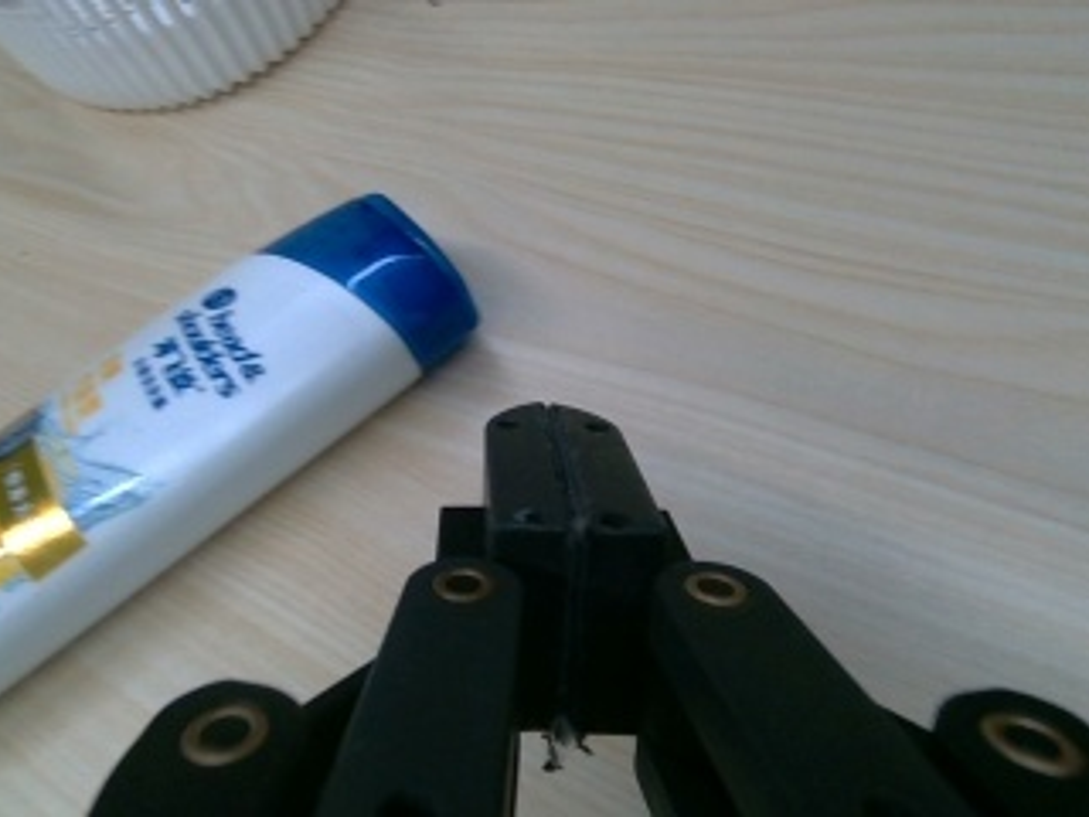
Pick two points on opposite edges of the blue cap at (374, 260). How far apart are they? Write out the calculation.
Physical size ~ 4.5 cm
Endpoints: (316, 218), (467, 329)
Size in the image = sqrt((467 - 316)**2 + (329 - 218)**2) = 187 px
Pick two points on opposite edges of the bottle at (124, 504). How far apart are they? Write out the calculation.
Physical size ~ 4.8 cm
Endpoints: (46, 399), (168, 563)
Size in the image = sqrt((168 - 46)**2 + (563 - 399)**2) = 204 px
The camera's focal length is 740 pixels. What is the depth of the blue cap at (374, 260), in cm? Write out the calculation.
Distance from the camera = focal length * physical size / size in the image = 740 * 4.5 / 187 = 17.8 cm
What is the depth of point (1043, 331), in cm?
15.9
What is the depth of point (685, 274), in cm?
18.6
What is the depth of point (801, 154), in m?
0.194
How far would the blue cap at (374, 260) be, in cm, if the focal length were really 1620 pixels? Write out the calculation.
Distance from the camera = focal length * physical size / size in the image = 1620 * 4.5 / 187 = 39.0 cm
